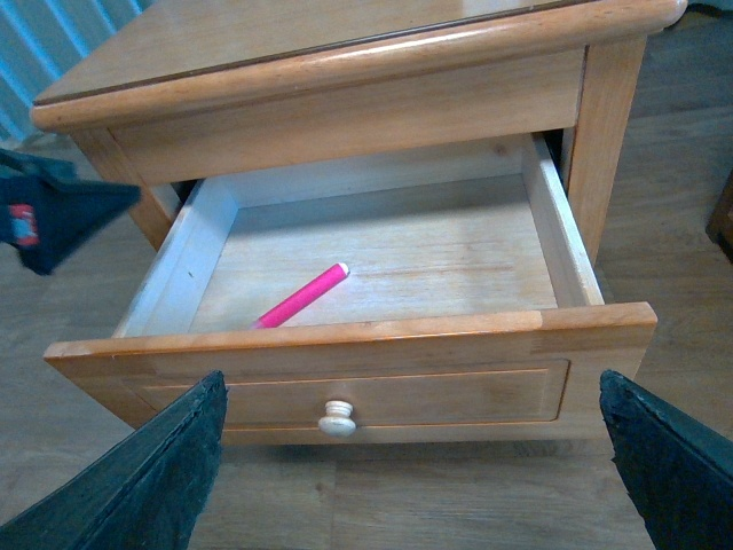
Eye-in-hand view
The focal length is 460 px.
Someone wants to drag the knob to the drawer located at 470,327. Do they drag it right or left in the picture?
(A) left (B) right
(B) right
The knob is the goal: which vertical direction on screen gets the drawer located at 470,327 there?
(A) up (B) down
(B) down
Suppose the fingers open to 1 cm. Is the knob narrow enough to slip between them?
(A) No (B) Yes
(A) No
